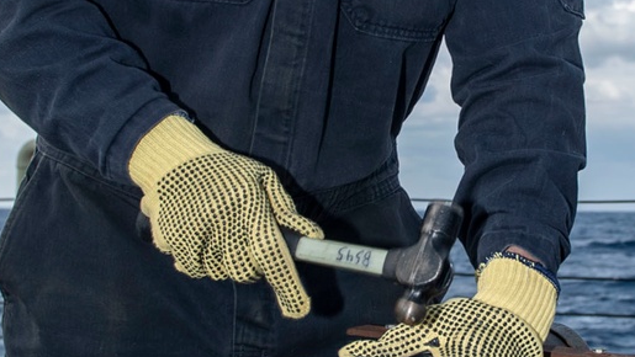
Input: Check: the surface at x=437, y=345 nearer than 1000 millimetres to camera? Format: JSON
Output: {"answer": false}
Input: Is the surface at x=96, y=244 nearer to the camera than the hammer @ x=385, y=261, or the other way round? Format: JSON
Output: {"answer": "hammer @ x=385, y=261"}
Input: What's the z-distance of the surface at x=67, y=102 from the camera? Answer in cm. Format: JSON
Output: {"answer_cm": 144.3}
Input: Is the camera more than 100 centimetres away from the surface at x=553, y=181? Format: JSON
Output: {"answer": true}
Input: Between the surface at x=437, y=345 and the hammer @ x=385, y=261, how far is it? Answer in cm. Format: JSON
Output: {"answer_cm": 9.4}
